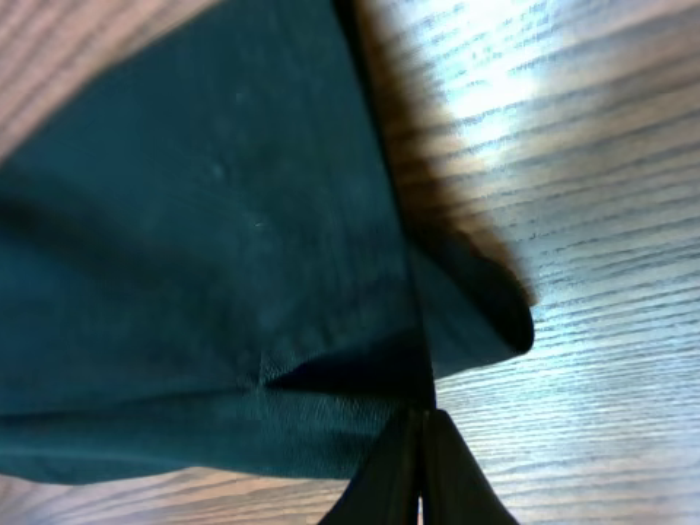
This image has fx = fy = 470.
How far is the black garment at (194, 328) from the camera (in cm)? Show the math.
Physical size ≈ 19.8 cm
Endpoints: (55, 117), (292, 476)
Size in the image = √((292 − 55)² + (476 − 117)²) = 430 px
Distance from the camera = focal length × physical size ÷ size in the image = 470 × 19.8 ÷ 430 = 21.6 cm
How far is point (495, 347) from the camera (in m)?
0.183
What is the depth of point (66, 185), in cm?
20.8
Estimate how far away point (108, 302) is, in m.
0.230
